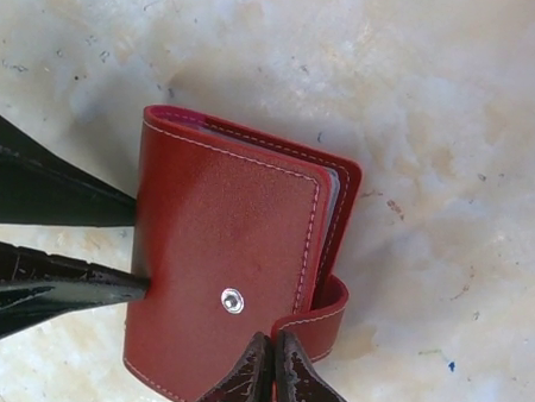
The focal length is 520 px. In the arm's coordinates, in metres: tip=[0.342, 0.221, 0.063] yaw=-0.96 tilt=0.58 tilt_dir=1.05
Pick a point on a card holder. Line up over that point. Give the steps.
Card holder: at (245, 195)
Going straight down, the gripper lands at: (288, 322)
Gap right in the picture ≈ -0.014 m
Gap up in the picture ≈ 0.038 m
Picture right, in the arm's axes = (cos(yaw), sin(yaw)) = (cos(-0.96), sin(-0.96)) = (0.574, -0.819)
Picture up, in the arm's axes = (-sin(yaw), cos(yaw)) = (0.819, 0.574)
Move = gap right * picture right + gap up * picture up = -0.014 * (0.574, -0.819) + 0.038 * (0.819, 0.574) = (0.023, 0.033) m
Target = tip + move = (0.342, 0.221) + (0.023, 0.033) = (0.365, 0.254) m
Length of the move = sqrt(0.023^2 + 0.033^2) = 0.040 m
Lined up before the move (within 0.02 m)? 0.040 >= 0.02, so no
